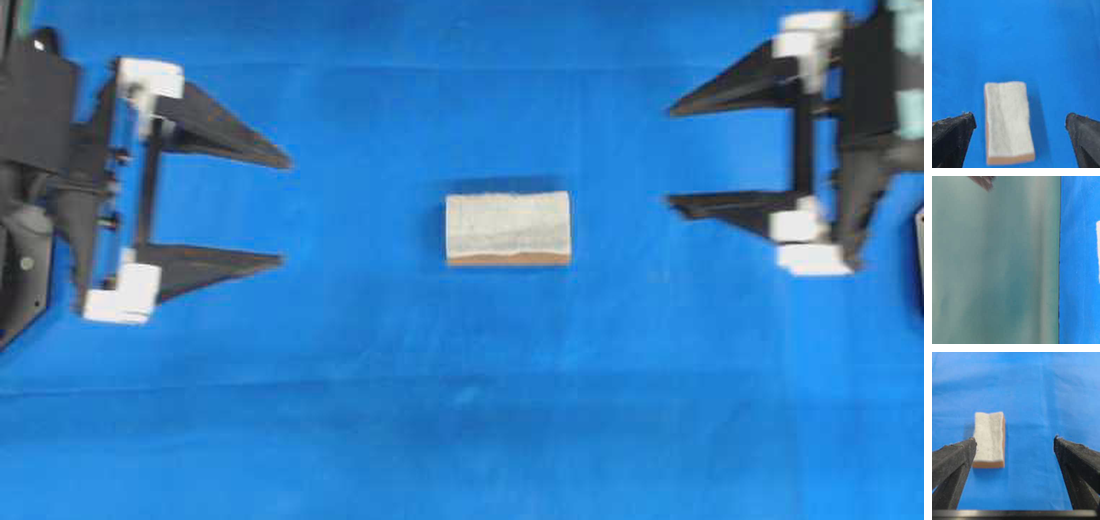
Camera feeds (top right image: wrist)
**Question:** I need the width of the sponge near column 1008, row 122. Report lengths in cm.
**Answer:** 5.5 cm

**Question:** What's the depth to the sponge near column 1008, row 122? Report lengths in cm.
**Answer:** 38.4 cm or so.

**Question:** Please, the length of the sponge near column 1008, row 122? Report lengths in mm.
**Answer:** It measures roughly 112 mm.

